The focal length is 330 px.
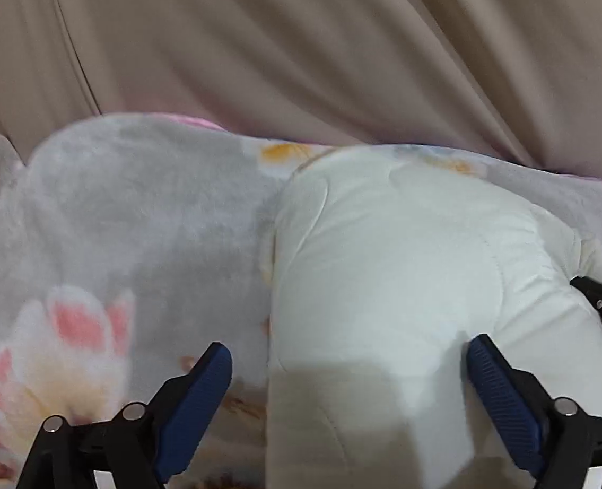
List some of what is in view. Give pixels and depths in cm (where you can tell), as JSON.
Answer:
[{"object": "floral blanket", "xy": [98, 246], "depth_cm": 27.2}, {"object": "cream quilted garment", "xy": [401, 278]}, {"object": "beige curtain", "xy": [347, 23], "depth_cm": 27.7}]

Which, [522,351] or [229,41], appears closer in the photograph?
[522,351]

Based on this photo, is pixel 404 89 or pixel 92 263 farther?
pixel 404 89

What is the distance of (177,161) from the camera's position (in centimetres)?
33.9

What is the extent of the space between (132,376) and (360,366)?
0.594 feet

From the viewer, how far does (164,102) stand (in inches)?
14.79

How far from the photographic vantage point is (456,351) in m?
0.10

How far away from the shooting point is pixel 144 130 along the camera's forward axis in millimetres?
336

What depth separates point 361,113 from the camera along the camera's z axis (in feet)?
1.19

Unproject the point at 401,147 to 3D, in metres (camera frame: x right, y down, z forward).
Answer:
(0.118, -0.117, 0.369)

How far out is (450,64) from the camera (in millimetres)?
296

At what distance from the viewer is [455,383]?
98 mm

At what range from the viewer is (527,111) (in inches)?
12.58

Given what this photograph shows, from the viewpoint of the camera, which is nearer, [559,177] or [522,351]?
[522,351]

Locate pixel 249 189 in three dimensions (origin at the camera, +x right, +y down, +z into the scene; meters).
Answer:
(-0.054, -0.057, 0.334)

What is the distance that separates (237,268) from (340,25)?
0.846 ft

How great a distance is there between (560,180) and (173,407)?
50.1cm

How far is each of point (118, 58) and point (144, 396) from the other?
1.266 feet
